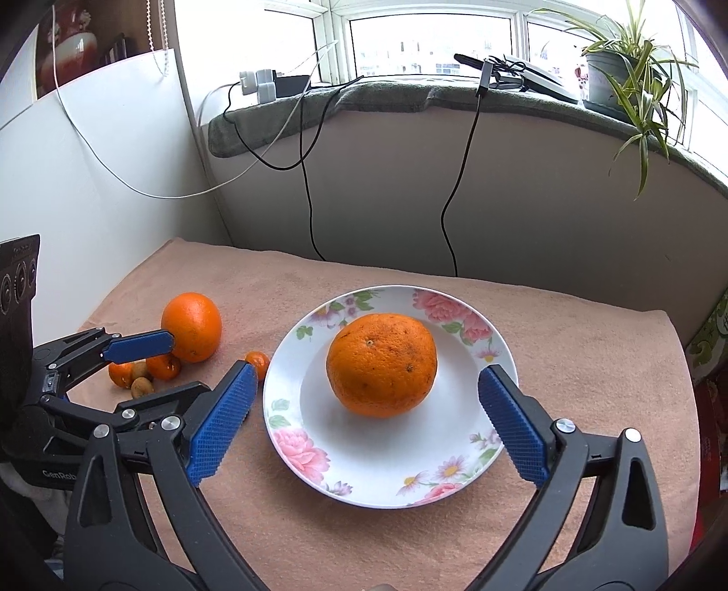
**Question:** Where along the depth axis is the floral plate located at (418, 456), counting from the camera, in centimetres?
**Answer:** about 15.6 cm

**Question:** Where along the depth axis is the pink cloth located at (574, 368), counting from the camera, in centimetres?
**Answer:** about 18.9 cm

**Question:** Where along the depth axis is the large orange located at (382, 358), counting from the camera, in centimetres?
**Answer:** about 16.0 cm

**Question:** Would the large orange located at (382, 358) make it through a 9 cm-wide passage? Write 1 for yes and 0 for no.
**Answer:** 1

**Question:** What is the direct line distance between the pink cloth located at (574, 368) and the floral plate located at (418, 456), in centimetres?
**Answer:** about 15.9 cm

